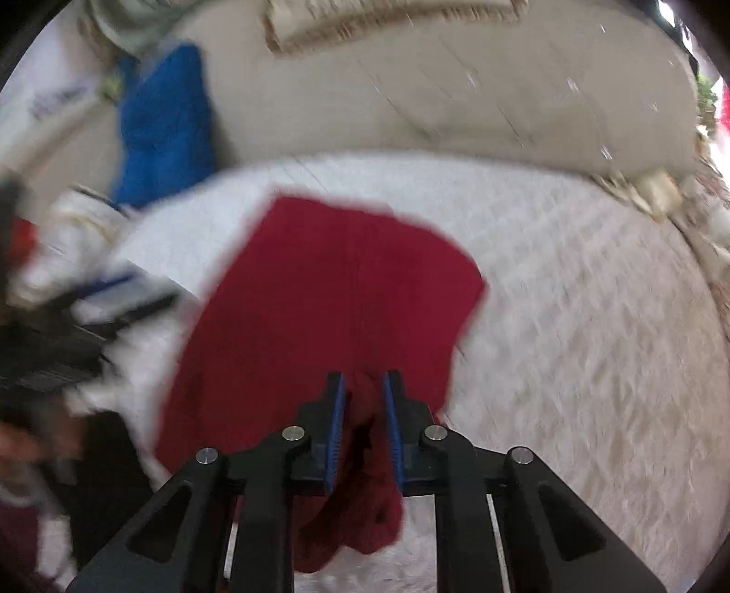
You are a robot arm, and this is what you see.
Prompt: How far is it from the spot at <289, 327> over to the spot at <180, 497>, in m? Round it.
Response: 0.11 metres

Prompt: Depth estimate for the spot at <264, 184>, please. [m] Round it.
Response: 0.47 metres

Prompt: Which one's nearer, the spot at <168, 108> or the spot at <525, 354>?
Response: the spot at <525, 354>

